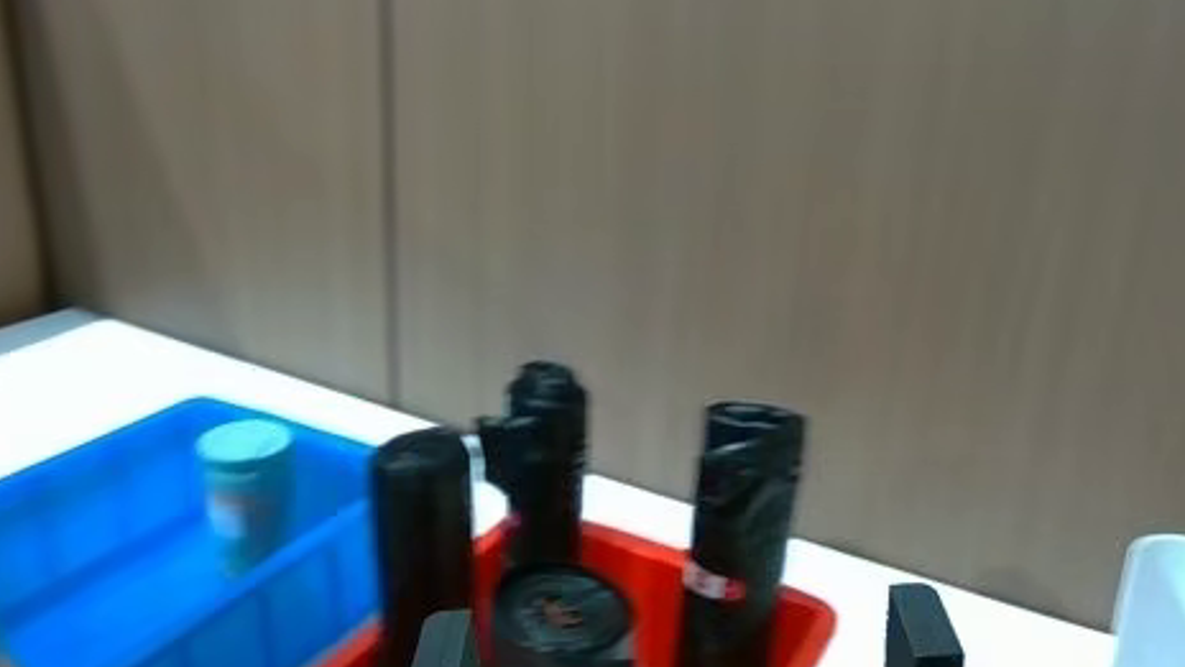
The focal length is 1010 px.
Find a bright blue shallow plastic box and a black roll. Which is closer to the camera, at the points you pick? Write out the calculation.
Bright blue shallow plastic box: at (88, 555), depth ~ 55.8 cm
Black roll: at (752, 440), depth ~ 42.5 cm
Compare the depths: 42.5 < 55.8
Closer: black roll
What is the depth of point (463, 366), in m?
0.746
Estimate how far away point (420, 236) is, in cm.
72.7
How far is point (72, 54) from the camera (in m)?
0.819
